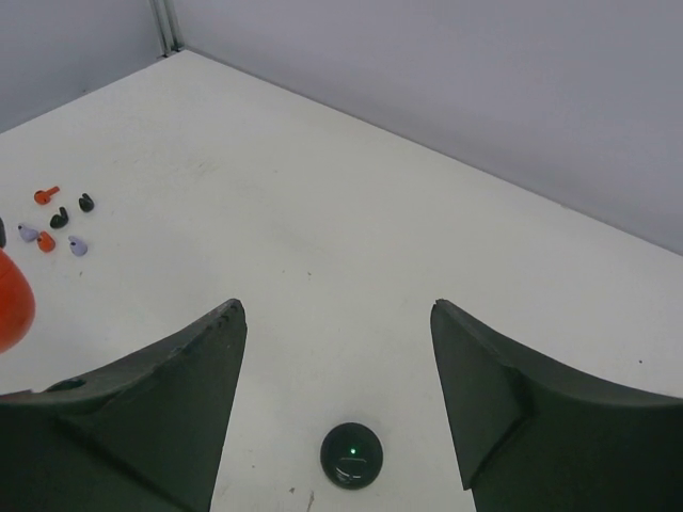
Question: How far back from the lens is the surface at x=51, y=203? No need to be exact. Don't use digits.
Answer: forty-nine centimetres

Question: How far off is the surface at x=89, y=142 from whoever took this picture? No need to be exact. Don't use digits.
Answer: fifty-six centimetres

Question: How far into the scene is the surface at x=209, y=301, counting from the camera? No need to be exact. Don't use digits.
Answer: forty-two centimetres

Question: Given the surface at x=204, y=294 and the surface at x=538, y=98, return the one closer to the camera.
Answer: the surface at x=204, y=294

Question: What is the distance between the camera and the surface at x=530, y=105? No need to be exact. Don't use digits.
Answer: fifty-two centimetres

